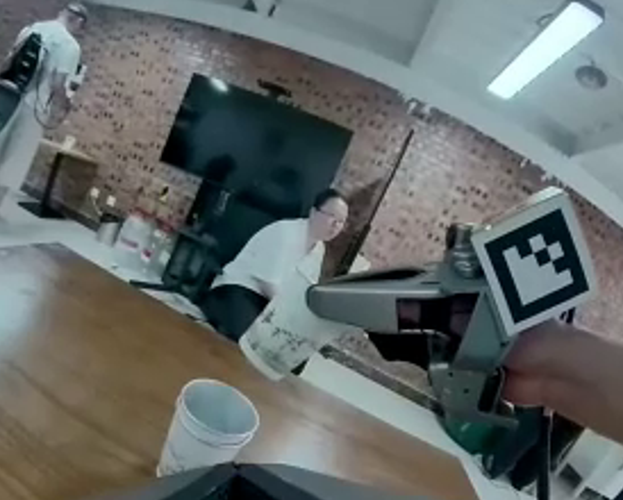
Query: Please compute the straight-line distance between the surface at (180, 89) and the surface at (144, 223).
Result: Close to 1.44 meters.
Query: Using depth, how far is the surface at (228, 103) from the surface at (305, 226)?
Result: About 1.17 meters apart.
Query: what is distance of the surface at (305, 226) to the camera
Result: Depth: 1.75 meters.
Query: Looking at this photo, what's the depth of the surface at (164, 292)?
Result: 2.54 meters from the camera.
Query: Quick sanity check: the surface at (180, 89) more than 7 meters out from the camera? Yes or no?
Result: No
